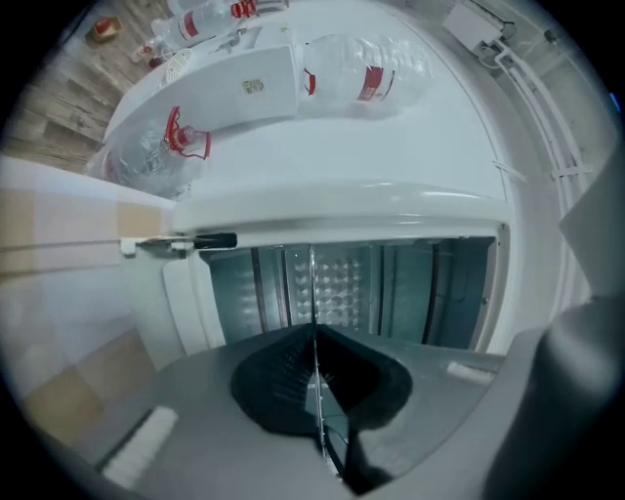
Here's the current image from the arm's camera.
<question>Need depth of point (283, 167) from the camera.</question>
<answer>Looks like 0.460 meters.</answer>
<question>Which has the larger depth value, point (410, 142) or point (366, 316)?</question>
<answer>The farther one is point (410, 142).</answer>
<question>Q: distance between point (297, 116) and point (283, 167)?</question>
<answer>That's roughly 0.235 meters.</answer>
<question>What's the distance between point (366, 316) and point (297, 150)?</question>
<answer>Close to 0.555 meters.</answer>
<question>What's the as-the-crow-flies distance from point (237, 145) to point (410, 142)?</question>
<answer>~0.690 meters</answer>
<question>What's the camera's distance to point (297, 116)?</question>
<answer>Somewhere near 0.449 meters.</answer>
